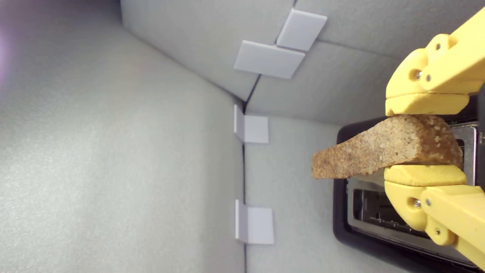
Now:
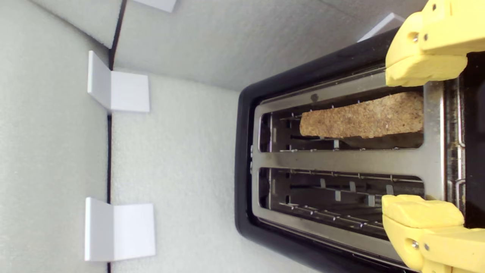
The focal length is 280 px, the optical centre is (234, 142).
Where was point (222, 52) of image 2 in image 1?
[324, 98]
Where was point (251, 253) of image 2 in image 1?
[345, 257]
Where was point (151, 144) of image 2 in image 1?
[269, 166]
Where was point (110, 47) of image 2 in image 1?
[245, 101]
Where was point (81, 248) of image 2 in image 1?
[234, 230]
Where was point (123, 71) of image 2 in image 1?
[251, 114]
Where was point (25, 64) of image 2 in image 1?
[206, 119]
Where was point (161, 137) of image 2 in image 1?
[276, 161]
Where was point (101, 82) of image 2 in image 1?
[240, 124]
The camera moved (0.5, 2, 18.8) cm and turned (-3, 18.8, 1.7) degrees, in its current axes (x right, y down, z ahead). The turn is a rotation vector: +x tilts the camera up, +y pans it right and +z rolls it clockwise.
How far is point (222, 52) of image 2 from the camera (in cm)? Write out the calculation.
Match in image 1: (324, 98)
Lens distortion: small
With the camera's turn undone = (324, 98) rotated by (3, -18.8, -1.7) degrees = (228, 84)
Disparity in y = 84 − 52 = 32 px
Pixels from centre = 84 − 142 = -58 px
Depth = (focal length × move down − pixels from centre × move ahead) ÷ disparity = (280 × 2 − (-58) × 18.8) ÷ 32 = (560 − (-1090.4)) ÷ 32 = 1650.4 ÷ 32 = 51.6 cm
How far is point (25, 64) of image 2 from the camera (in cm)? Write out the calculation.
Match in image 1: (206, 119)
Lens distortion: small
With the camera's turn undone = (206, 119) rotated by (3, -18.8, -1.7) degrees = (105, 104)
Disparity in x = 105 − 25 = 80 px
Pixels from centre = 105 − 234 = -129 px
Depth = (focal length × move right − pixels from centre × move ahead) ÷ disparity = (280 × 0.5 − (-129) × 18.8) ÷ 80 = (140 − (-2425.2)) ÷ 80 = 2565.2 ÷ 80 = 32.1 cm
